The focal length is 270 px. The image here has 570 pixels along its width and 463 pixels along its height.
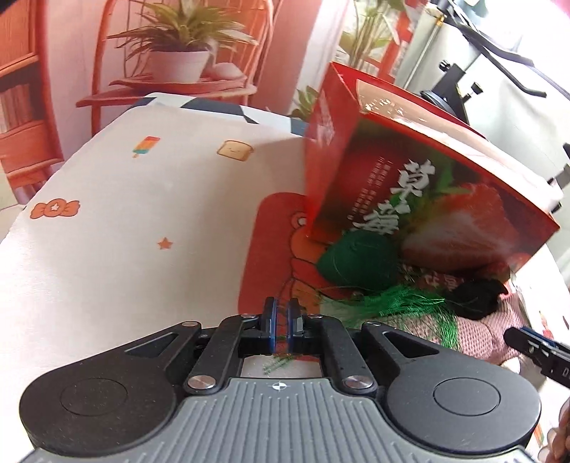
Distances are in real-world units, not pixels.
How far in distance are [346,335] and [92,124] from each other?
70.6 cm

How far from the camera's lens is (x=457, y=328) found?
0.524ft

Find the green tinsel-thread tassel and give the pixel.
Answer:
(402,302)

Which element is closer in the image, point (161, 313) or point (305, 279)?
point (161, 313)

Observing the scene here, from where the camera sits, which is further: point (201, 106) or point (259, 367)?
point (201, 106)

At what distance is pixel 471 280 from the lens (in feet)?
0.826

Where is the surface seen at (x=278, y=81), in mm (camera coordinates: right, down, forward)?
(-3, -437, 640)

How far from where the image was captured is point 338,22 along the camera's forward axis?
20.88 inches

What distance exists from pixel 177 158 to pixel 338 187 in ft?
0.643

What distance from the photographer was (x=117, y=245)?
0.194 m

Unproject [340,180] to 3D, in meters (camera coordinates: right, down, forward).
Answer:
(0.045, -0.045, 0.192)

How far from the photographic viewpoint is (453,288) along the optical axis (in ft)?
0.800

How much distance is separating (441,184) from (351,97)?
9.9 centimetres

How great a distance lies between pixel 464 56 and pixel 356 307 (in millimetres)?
1125

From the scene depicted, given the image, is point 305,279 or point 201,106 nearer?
point 305,279

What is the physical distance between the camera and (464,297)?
0.216m

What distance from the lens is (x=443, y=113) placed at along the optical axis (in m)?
0.324

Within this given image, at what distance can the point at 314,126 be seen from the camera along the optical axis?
0.321 metres
